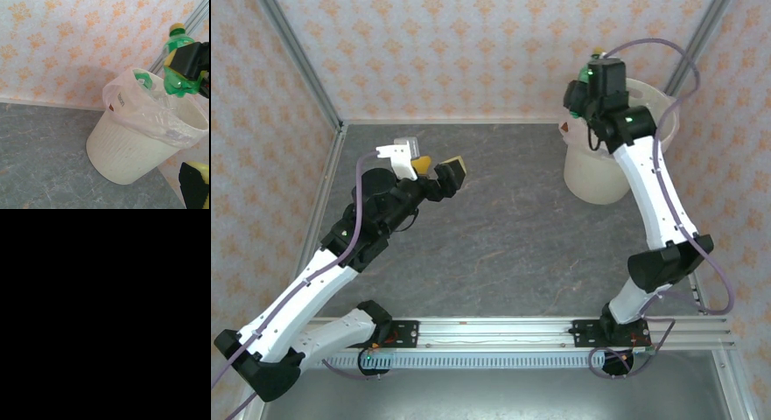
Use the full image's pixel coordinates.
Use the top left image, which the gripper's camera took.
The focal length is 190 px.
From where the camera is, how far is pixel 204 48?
31.8cm

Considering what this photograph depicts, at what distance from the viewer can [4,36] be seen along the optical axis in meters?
0.49

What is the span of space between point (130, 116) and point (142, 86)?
8.0 centimetres

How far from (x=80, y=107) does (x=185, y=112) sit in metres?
0.41

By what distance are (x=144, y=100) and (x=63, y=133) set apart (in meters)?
0.32

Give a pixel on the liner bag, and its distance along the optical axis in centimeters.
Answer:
(163, 124), 43.9 centimeters

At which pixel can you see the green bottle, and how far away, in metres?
[177, 83], 0.382 metres

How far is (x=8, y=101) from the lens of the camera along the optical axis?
61.4 centimetres

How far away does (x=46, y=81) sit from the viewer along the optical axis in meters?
0.67

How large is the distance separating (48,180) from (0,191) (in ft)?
0.40

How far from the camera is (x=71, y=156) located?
1.902 ft

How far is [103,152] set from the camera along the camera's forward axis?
1.850 feet

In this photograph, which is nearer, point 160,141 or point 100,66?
point 160,141

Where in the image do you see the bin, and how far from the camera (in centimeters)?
(125, 150), 51.9 centimeters

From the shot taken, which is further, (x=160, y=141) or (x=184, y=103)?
(x=184, y=103)

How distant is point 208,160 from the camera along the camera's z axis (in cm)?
72.3

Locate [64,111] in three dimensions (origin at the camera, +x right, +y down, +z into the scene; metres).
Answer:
(-0.159, 0.027, 0.734)

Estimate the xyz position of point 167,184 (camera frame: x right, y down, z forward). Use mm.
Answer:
(239, 307, 744)

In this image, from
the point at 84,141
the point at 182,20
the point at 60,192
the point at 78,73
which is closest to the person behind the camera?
the point at 60,192

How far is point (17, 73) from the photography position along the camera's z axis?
1.930 feet
